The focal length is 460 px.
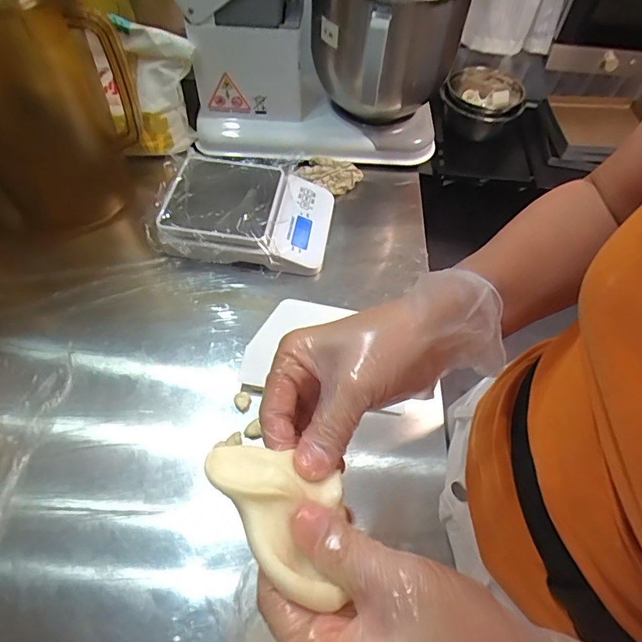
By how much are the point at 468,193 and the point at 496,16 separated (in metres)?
0.539

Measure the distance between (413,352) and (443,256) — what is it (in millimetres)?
1532

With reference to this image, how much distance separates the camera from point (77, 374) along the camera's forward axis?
550 millimetres

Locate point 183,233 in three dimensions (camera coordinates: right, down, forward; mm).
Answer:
(-185, -118, 617)

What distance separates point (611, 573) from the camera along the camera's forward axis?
0.825ft

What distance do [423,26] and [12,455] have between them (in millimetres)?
726

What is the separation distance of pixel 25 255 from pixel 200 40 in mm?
431

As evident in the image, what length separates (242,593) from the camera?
1.384 feet

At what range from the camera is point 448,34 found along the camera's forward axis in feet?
2.096

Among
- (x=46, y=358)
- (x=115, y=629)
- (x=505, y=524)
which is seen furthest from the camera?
(x=46, y=358)

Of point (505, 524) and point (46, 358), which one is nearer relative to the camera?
point (505, 524)

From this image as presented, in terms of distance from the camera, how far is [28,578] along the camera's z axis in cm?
43.1

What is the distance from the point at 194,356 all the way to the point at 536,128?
5.336 feet

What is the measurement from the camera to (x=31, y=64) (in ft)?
1.878

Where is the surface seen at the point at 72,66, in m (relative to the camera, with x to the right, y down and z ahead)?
(-0.319, -0.327, 0.589)

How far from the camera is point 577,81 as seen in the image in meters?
1.639

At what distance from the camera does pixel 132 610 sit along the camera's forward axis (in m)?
0.416

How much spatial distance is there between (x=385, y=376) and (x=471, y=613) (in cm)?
10.2

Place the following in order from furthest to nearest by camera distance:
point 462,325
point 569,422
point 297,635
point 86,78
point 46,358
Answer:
point 86,78 → point 46,358 → point 569,422 → point 462,325 → point 297,635

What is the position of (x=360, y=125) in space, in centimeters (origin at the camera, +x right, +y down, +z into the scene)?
(6.6, -32.7, 77.0)

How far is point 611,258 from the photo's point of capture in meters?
0.239

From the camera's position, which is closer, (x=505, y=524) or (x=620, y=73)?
(x=505, y=524)

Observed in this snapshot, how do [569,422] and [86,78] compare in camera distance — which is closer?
[569,422]
